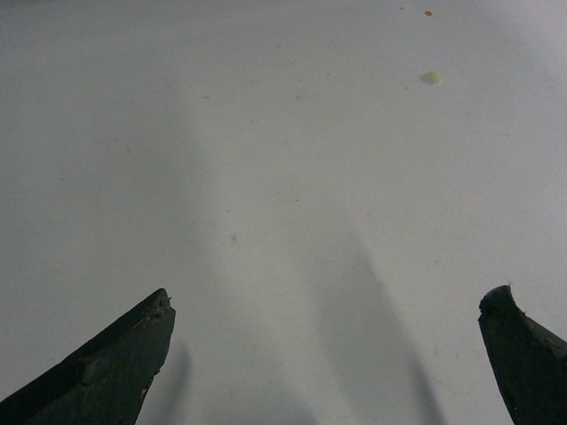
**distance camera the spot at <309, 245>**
6.3 inches

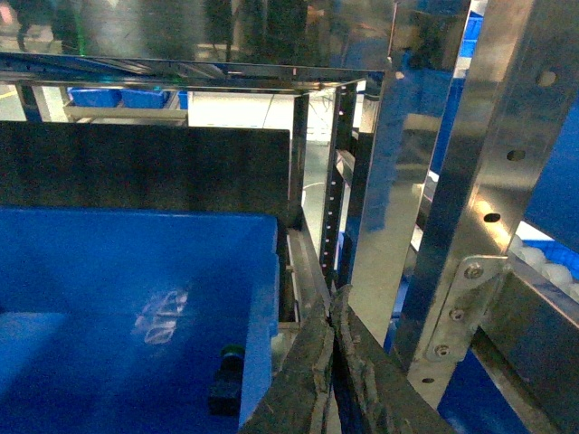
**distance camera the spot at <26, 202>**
19.2 inches

